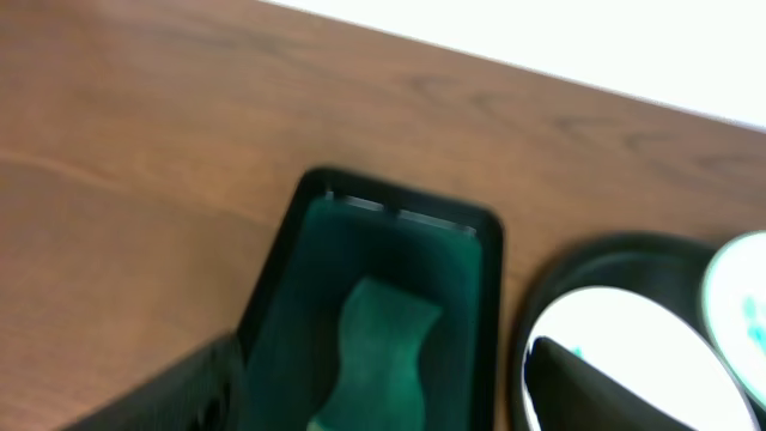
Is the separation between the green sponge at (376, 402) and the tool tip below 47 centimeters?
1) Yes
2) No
1)
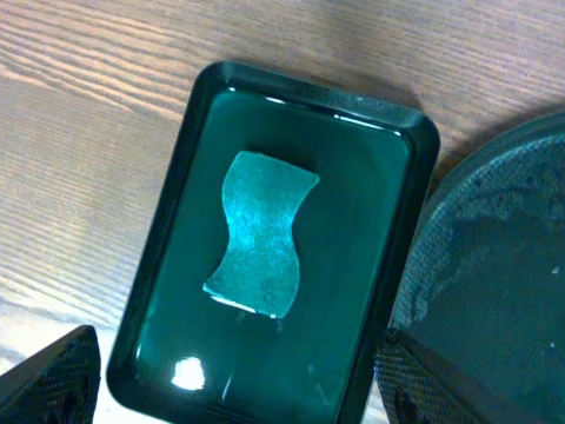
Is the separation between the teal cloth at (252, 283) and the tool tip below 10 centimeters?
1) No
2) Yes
1)
